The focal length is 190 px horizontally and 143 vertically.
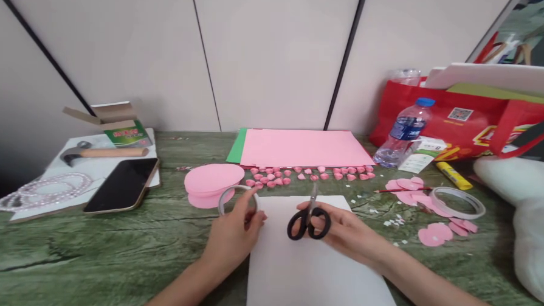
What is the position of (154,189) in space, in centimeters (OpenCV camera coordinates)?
(-23.6, 9.8, 41.3)

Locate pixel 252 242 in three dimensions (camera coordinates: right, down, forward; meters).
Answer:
(-0.025, 0.156, 0.264)

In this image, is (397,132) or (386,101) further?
(386,101)

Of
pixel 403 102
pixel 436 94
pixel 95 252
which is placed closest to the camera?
pixel 95 252

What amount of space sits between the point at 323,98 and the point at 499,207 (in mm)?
520

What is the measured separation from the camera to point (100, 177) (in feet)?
1.39

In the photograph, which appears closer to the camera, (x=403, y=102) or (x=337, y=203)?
(x=337, y=203)

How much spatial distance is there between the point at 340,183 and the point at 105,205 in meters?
0.45

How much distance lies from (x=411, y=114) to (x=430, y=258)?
1.116ft

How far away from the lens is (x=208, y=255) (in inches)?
9.81

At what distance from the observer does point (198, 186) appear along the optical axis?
0.40 m

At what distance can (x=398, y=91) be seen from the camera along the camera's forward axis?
461 millimetres

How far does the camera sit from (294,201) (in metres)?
0.38

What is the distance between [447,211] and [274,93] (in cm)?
52.7

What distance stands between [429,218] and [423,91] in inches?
14.27

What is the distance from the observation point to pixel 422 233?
12.95 inches

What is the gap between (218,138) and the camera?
1.952ft

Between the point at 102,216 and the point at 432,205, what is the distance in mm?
613

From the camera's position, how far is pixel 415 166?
45.7 centimetres

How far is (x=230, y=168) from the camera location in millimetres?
437

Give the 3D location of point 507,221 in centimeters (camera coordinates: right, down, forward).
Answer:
(45.9, 17.8, 35.7)

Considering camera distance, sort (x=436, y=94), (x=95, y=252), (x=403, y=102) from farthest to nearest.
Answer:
(x=403, y=102) > (x=436, y=94) > (x=95, y=252)
